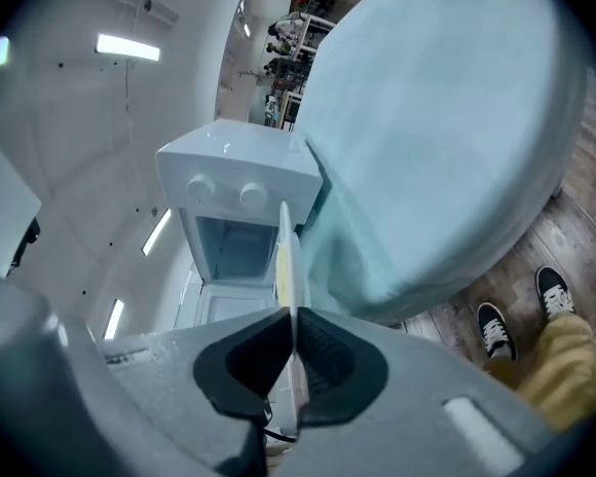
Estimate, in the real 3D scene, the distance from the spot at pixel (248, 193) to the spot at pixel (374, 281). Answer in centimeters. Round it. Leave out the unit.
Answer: 18
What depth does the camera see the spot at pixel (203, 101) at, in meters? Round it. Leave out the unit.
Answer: 2.29
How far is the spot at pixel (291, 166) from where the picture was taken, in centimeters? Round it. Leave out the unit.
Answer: 20
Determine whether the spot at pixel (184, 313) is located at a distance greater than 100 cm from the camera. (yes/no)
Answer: Yes.
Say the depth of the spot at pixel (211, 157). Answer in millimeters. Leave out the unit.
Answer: 165
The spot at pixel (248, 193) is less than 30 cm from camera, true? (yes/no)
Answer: Yes.
